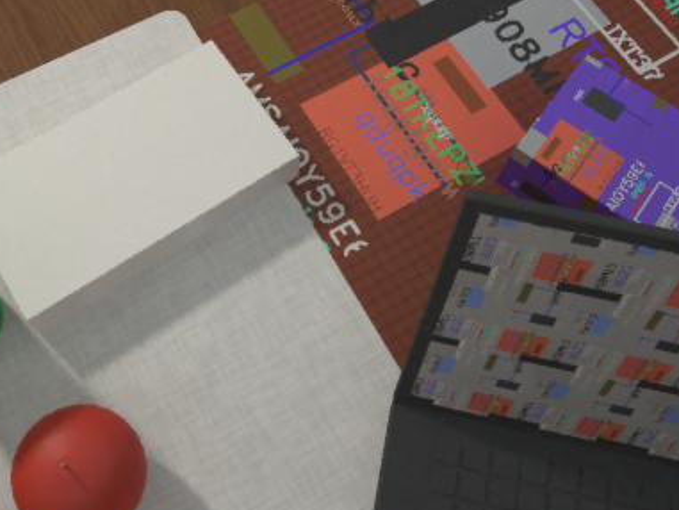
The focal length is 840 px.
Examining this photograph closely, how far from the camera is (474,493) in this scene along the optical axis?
0.564m

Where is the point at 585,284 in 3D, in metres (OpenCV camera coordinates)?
(0.129, 0.015, 0.463)

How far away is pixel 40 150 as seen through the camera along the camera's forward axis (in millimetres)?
592

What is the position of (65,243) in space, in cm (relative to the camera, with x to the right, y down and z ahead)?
(-19.1, -0.8, 57.1)

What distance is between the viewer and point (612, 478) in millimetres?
575

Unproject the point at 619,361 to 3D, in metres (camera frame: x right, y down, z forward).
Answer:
(0.160, 0.060, 0.507)

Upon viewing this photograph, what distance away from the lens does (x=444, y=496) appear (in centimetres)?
56.3

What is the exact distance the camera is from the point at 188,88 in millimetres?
619

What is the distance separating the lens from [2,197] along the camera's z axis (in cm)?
57.8

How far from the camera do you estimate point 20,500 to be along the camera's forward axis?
0.490 m

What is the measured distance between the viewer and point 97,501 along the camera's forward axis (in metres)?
0.487

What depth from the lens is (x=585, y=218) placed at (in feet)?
1.412
